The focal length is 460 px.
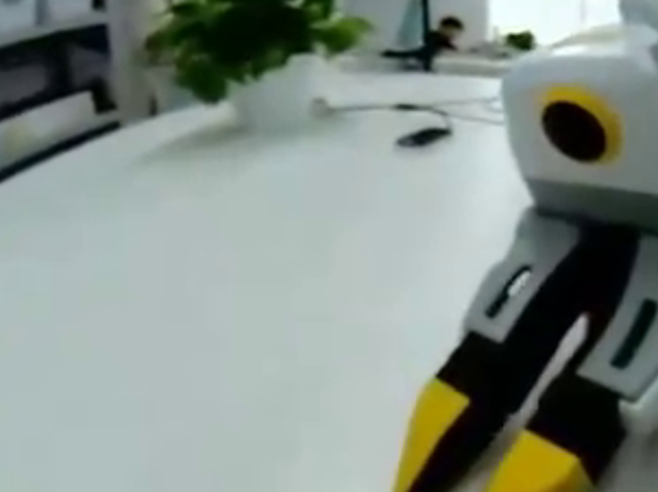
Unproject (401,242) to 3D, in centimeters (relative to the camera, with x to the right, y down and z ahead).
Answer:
(5.2, -0.3, 33.1)

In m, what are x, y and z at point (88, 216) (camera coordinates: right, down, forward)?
(-0.277, -0.045, 0.489)

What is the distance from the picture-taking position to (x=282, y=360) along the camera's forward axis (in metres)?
0.223

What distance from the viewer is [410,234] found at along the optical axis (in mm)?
344

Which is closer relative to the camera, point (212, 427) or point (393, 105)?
point (212, 427)

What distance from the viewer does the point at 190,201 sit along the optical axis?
47.1 centimetres

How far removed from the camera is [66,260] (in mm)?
380

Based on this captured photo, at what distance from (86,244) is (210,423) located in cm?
29.5

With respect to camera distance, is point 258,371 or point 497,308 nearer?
point 497,308

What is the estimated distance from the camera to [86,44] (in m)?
2.257

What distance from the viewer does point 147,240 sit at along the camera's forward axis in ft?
1.282

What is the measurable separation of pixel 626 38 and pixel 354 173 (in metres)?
0.390

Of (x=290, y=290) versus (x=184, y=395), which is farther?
(x=290, y=290)

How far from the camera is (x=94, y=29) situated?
2.165m

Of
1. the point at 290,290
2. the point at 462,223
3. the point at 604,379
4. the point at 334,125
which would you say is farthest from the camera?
the point at 334,125

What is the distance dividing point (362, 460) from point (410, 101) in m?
0.930

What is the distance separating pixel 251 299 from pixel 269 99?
20.99 inches

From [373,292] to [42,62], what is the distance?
274.5 centimetres

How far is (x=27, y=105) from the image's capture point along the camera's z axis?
214.8cm

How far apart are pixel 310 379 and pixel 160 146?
70.0cm

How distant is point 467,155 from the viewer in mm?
546

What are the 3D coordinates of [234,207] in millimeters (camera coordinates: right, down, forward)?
(-89, -38, 435)

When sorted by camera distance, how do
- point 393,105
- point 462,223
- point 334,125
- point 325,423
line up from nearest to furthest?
1. point 325,423
2. point 462,223
3. point 334,125
4. point 393,105
